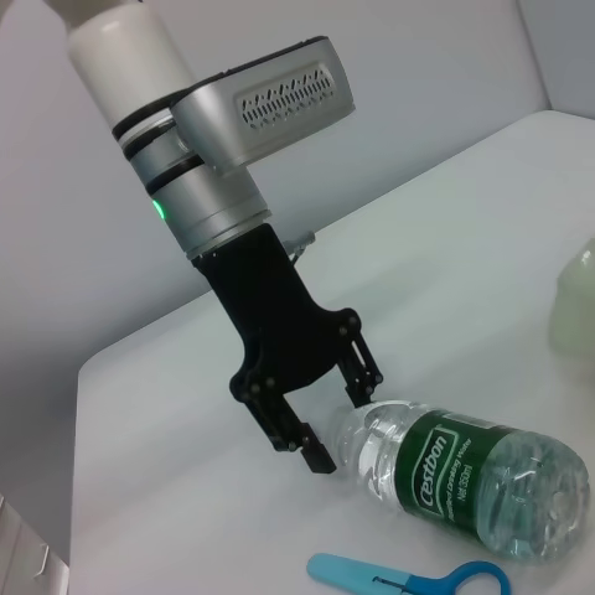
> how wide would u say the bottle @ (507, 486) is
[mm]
Approximately 54 millimeters
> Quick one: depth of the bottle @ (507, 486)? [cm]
Approximately 34.0 centimeters
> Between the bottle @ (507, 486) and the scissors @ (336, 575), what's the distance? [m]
Approximately 0.124 meters
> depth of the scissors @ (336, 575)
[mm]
Approximately 409 millimeters
